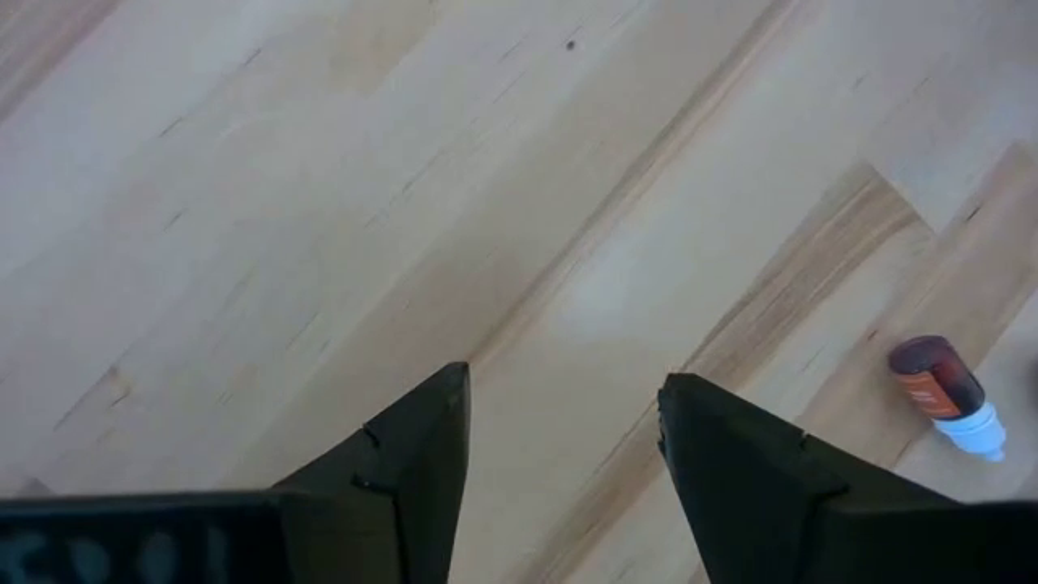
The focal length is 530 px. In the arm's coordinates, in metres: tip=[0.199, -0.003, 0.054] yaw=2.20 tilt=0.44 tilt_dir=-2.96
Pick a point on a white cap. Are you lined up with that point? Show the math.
White cap: at (977, 432)
Where the gripper would land: (520, 365)
Gap right in the picture ~ 0.151 m
Gap up in the picture ~ -0.023 m
Picture right, in the arm's axes = (cos(yaw), sin(yaw)) = (cos(2.20), sin(2.20)) = (-0.589, 0.808)
Picture up, in the arm's axes = (-sin(yaw), cos(yaw)) = (-0.808, -0.589)
Move = gap right * picture right + gap up * picture up = 0.151 * (-0.589, 0.808) + (-0.023) * (-0.808, -0.589) = (-0.070, 0.136) m
Goal = tip + move = (0.199, -0.003) + (-0.070, 0.136) = (0.129, 0.133) m
Length of the move = sqrt((-0.070)**2 + 0.136**2) = 0.153 m
Lined up (within 0.02 m)? 0.153 >= 0.02, so no
